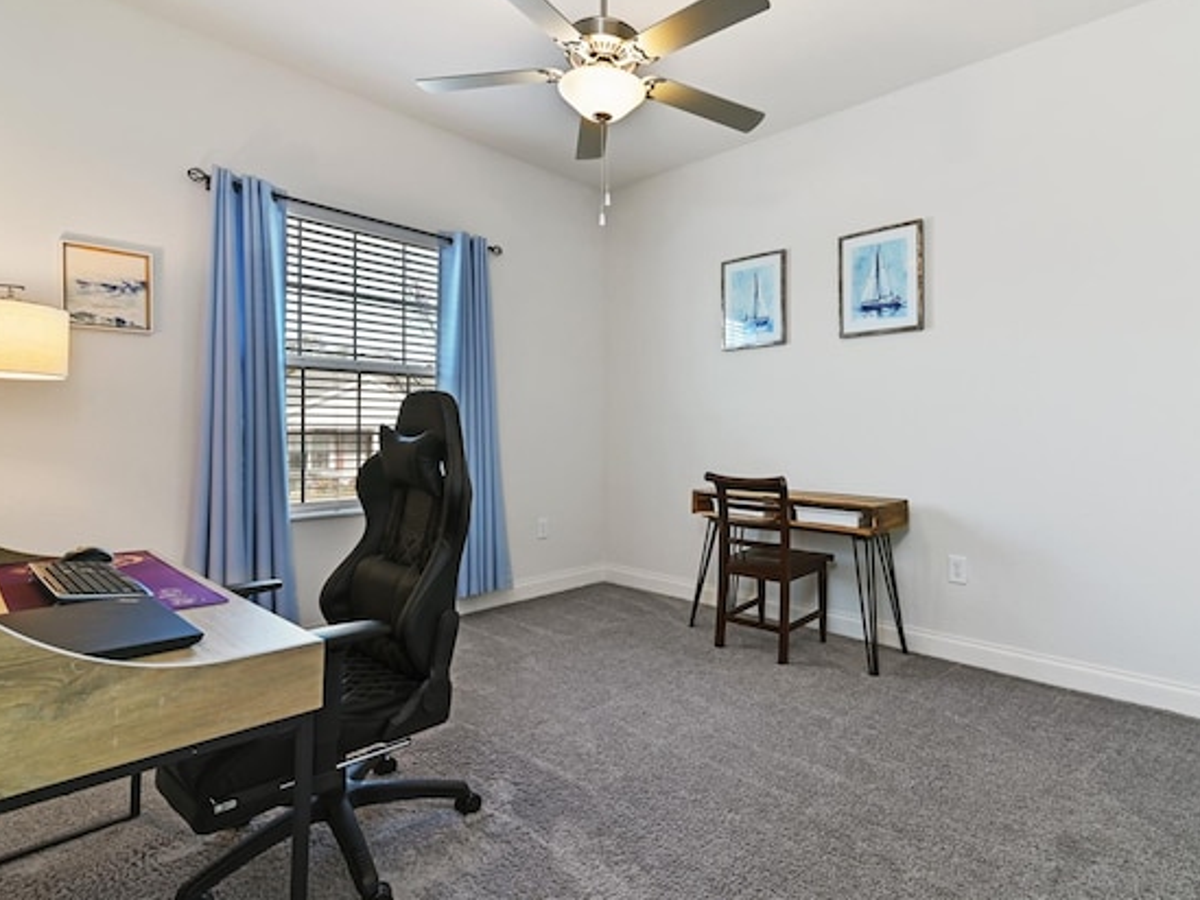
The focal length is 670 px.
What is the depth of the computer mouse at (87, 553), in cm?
187.3
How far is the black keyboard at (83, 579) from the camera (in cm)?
155.7
